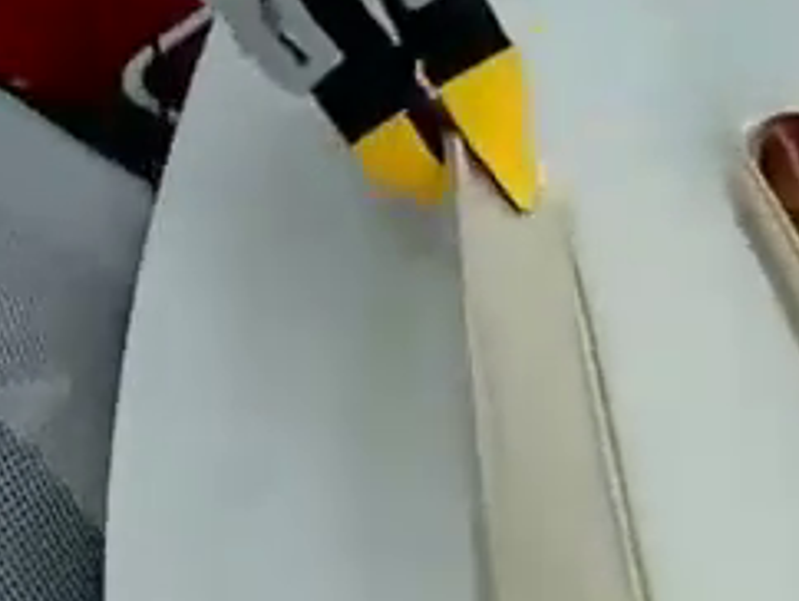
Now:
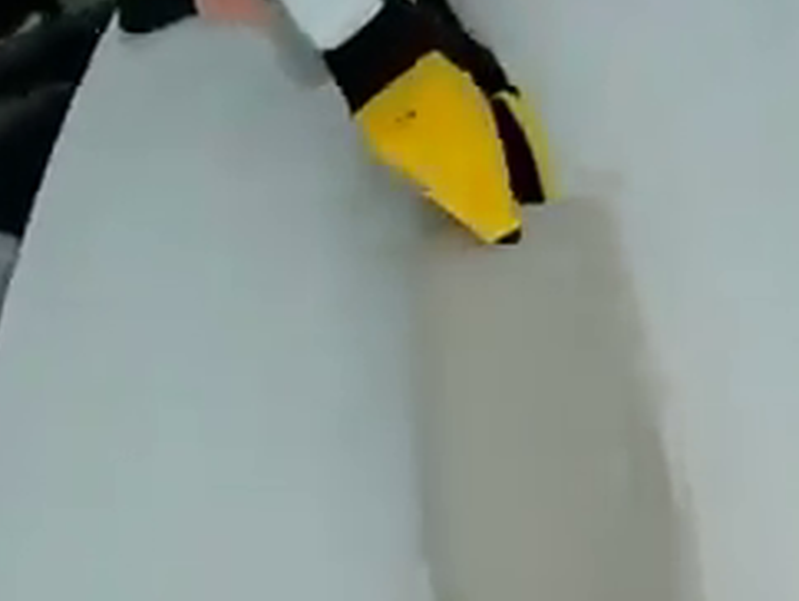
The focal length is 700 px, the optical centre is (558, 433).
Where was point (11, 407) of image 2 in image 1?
[175, 310]
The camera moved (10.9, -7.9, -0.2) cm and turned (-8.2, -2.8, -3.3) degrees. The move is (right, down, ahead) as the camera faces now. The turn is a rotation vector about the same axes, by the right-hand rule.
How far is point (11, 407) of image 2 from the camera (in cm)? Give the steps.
Same point in image 1: (175, 310)
Lens distortion: too large to triangulate
Depth: about 24.1 cm
